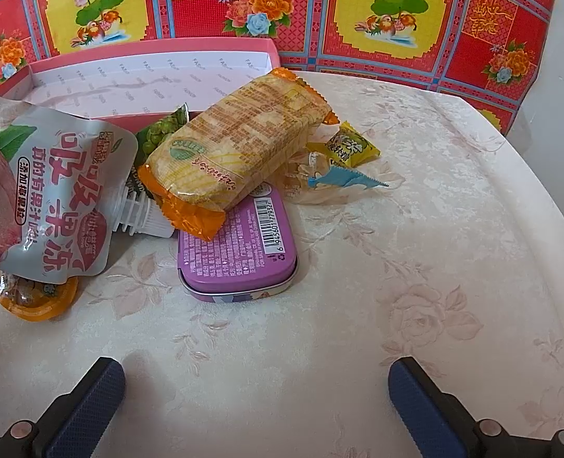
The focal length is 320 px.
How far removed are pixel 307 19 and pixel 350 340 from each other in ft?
0.966

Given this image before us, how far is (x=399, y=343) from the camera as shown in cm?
11.8

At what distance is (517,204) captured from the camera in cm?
18.5

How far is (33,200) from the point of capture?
0.095 meters

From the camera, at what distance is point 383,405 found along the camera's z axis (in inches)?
3.98

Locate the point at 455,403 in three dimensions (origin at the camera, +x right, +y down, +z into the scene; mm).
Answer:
(51, 48, 72)

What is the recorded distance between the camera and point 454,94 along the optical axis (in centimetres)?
32.7

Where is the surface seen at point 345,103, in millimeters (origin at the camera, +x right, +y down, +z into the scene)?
(54, -106, 253)

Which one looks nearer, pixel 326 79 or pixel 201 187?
pixel 201 187

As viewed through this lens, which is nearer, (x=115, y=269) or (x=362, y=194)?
(x=115, y=269)

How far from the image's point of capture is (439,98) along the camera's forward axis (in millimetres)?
307

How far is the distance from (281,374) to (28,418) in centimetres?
10.6

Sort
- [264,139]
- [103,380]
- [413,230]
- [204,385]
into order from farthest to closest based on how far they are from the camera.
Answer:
1. [413,230]
2. [264,139]
3. [204,385]
4. [103,380]

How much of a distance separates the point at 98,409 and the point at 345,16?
1.149 ft

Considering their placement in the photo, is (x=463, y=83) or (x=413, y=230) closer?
(x=413, y=230)

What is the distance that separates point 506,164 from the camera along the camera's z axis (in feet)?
0.699

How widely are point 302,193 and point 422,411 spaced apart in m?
0.114

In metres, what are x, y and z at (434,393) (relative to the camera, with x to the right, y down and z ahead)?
(0.047, 0.047, 0.078)

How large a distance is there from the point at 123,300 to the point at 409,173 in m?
0.178

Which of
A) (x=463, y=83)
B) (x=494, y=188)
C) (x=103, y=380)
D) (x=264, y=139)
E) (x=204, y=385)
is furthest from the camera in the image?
(x=463, y=83)

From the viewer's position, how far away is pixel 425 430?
0.241 ft

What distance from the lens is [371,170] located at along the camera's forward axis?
7.55 inches

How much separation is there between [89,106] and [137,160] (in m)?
0.154
